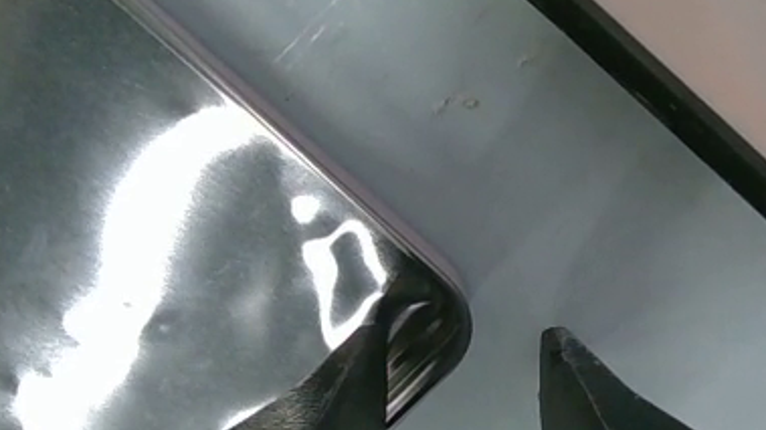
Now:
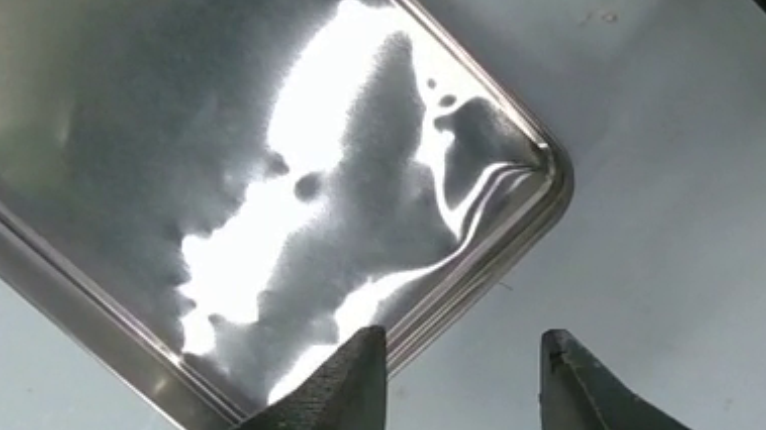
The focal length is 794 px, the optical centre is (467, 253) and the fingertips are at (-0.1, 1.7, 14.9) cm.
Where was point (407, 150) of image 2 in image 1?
[278, 280]
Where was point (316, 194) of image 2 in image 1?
[176, 335]
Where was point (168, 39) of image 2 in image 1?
out of view
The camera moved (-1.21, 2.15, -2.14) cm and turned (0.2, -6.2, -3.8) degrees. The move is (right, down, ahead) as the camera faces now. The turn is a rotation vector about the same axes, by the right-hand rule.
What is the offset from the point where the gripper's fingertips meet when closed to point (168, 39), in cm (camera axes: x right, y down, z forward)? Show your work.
Match in image 1: out of view, so can't triangulate
Depth by eye ≈ 17.2 cm
Right of the camera = (x − centre x) × depth ÷ focal length = (168 − 467) × 17.2 ÷ 794 = -6.5 cm
Down from the camera = (y − centre y) × depth ÷ focal length = (39 − 253) × 17.2 ÷ 794 = -4.6 cm
From the fingertips = (right, down, depth) − fingertips = (-6.5, -4.6, 17.2) − (-0.1, 1.7, 14.9) = (-6.4, -6.3, 2.3) cm
Is that point where the fingertips would close? no
